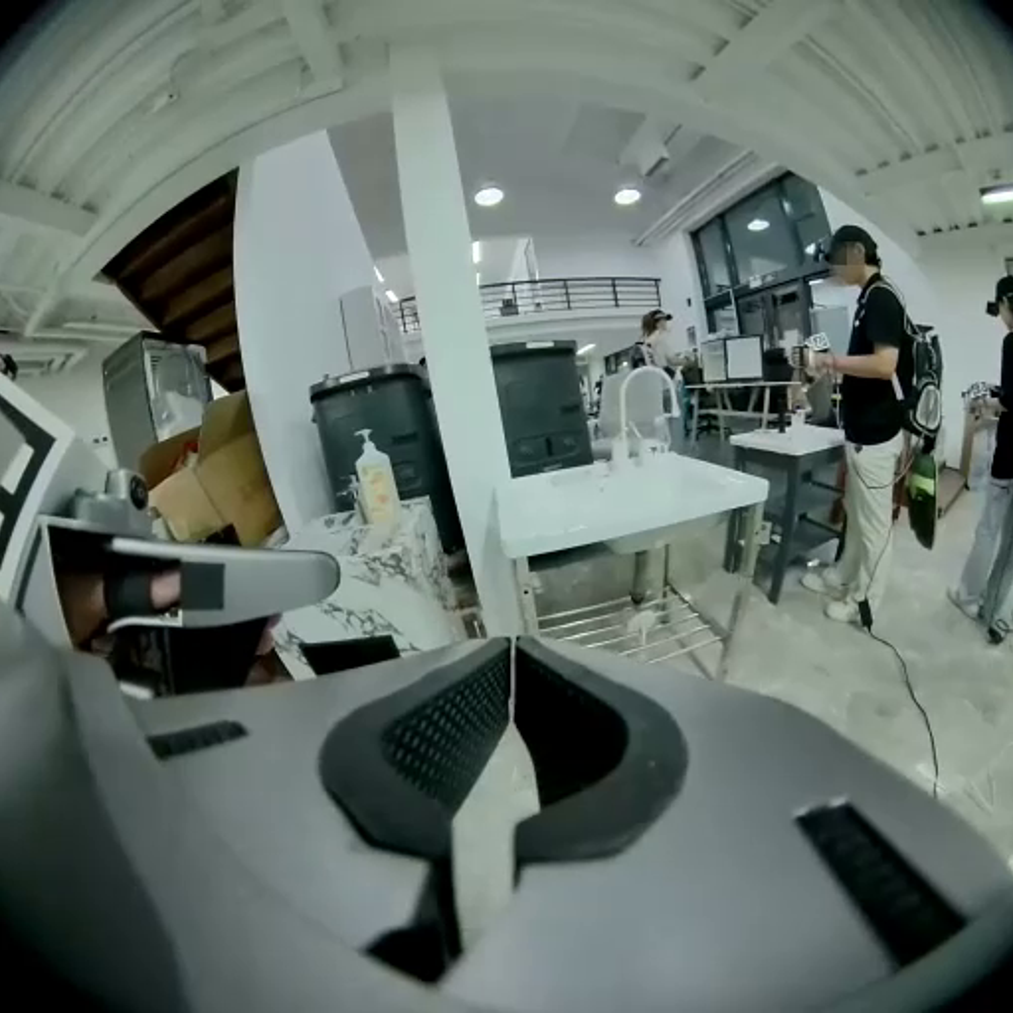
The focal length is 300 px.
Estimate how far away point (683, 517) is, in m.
0.644
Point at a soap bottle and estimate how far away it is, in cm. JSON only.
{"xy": [372, 465], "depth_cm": 88.1}
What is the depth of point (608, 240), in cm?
531.3
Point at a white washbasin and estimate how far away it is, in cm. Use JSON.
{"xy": [659, 501], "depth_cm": 68.2}
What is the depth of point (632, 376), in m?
0.908
